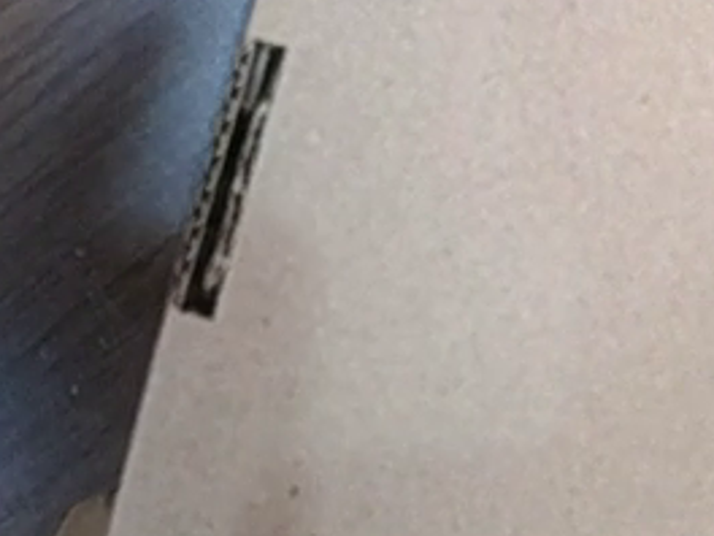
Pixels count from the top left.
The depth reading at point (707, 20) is 3.7 inches.
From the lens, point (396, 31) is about 3.5 inches away.
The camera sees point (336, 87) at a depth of 3.5 inches.
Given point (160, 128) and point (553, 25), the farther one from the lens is point (160, 128).
